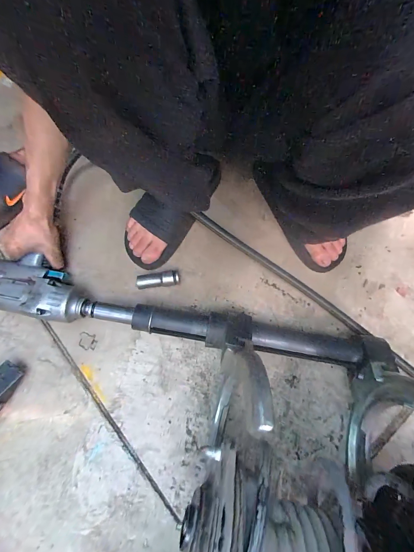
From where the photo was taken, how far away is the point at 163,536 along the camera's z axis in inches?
15.50

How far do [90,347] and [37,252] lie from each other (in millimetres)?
196

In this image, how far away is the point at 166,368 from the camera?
0.468 m

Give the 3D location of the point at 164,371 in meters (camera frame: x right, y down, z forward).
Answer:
(-0.074, 0.166, 0.467)

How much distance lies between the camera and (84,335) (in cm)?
48.1

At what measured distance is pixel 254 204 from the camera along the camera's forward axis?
1.873 ft

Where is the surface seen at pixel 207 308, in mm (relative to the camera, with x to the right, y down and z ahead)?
(1, 60, 502)

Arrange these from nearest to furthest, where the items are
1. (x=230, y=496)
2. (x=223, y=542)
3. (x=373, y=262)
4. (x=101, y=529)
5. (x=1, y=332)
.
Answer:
(x=223, y=542) → (x=230, y=496) → (x=101, y=529) → (x=1, y=332) → (x=373, y=262)

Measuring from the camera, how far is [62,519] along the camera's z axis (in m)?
0.398

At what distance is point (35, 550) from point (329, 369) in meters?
0.523

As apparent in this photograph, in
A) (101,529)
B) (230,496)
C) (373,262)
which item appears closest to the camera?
(230,496)

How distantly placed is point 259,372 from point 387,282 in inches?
14.94

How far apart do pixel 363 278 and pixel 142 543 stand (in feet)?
1.872

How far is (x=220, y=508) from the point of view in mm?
228

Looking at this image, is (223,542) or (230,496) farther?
(230,496)

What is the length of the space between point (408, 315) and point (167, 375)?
459 mm

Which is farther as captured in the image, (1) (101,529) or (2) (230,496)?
(1) (101,529)

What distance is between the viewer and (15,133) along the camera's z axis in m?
0.645

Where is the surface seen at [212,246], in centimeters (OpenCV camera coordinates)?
(1.1, -6.0, 54.7)

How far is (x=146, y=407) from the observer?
44.7 cm

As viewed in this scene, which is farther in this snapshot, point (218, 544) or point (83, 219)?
point (83, 219)

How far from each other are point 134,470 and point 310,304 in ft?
1.341

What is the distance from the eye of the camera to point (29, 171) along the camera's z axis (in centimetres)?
43.1
